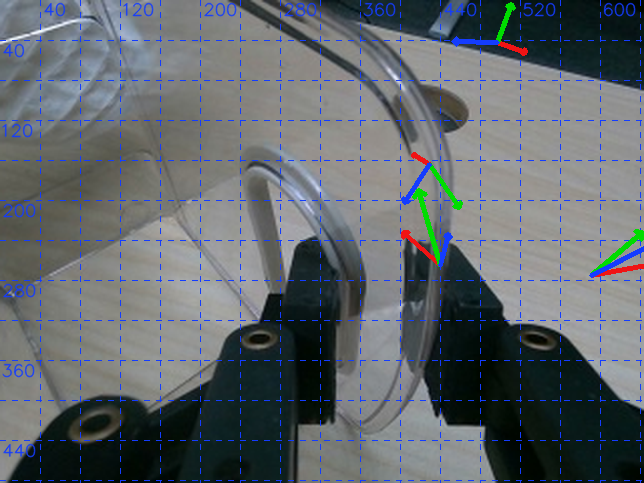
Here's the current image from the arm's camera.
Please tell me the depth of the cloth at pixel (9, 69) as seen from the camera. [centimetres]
15.1 centimetres
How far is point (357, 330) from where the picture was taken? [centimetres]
9.9 centimetres
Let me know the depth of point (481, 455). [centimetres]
15.7 centimetres
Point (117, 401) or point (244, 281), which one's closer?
Point (117, 401)
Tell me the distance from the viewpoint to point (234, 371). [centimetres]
6.3 centimetres
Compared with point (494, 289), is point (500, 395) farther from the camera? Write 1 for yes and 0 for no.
0
